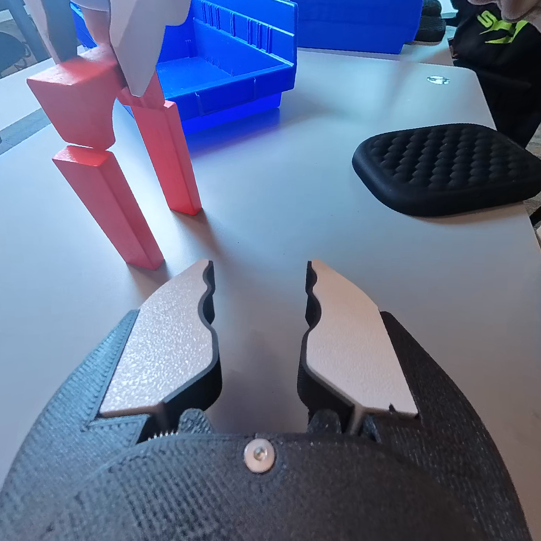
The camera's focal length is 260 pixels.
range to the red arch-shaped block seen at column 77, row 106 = 122 millimetres
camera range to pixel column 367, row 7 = 579 millimetres
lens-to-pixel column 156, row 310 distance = 90 millimetres
